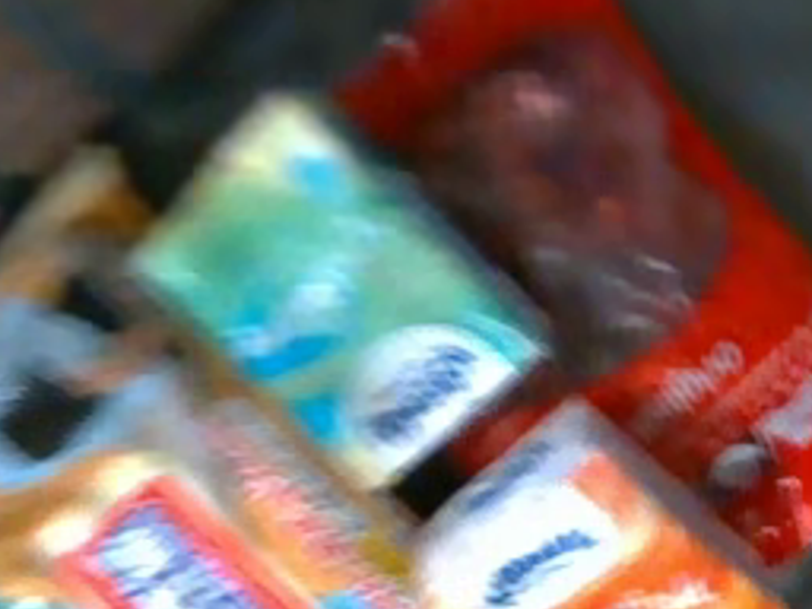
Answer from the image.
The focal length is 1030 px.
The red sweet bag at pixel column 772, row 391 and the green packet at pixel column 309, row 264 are 113 millimeters apart.
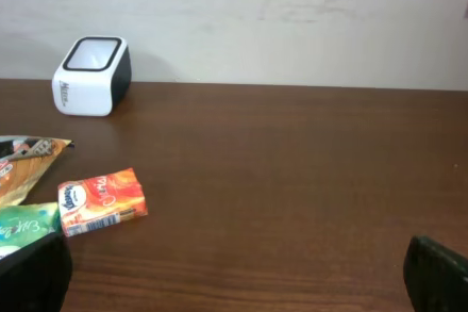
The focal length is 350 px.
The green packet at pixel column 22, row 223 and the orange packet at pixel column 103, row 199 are 67 millimeters apart.
